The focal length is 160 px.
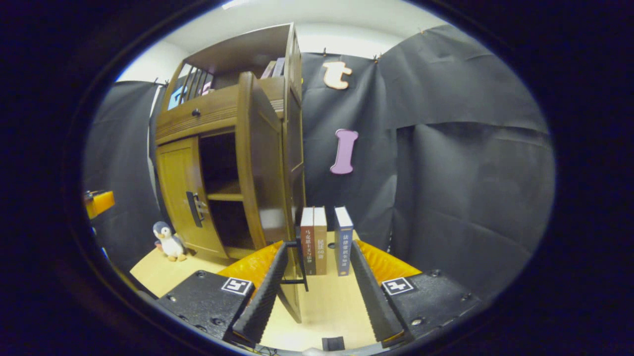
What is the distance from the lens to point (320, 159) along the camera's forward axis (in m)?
0.933

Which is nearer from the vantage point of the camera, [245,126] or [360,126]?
[245,126]

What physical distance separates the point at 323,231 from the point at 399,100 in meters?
0.907

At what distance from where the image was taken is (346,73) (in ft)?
2.735

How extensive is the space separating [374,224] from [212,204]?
1.000 m

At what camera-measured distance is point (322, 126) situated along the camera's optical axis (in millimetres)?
896

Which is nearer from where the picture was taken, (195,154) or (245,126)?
(245,126)

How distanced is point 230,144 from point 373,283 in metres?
0.846

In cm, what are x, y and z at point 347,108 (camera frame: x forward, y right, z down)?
(88.9, 18.6, -53.2)

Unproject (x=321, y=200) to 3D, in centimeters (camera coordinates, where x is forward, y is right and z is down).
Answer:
(98.8, 2.0, 13.7)

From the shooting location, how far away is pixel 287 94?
36.5 cm

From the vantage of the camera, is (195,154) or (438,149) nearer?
(195,154)

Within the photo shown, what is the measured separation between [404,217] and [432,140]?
1.823 feet

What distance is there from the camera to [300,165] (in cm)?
63.8

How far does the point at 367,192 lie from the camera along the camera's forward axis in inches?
39.51

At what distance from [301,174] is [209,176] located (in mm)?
517

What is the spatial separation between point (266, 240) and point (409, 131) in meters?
0.928

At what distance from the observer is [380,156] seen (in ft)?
3.171

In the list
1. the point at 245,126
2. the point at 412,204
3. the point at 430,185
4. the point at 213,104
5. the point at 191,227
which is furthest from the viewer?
the point at 412,204

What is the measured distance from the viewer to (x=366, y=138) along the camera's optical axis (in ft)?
3.082

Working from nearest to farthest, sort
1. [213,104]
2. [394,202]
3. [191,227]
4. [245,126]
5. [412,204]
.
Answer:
1. [245,126]
2. [213,104]
3. [191,227]
4. [412,204]
5. [394,202]

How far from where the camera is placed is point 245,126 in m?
0.110

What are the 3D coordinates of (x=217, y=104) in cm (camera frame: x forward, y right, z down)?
(34.1, -29.7, -25.9)
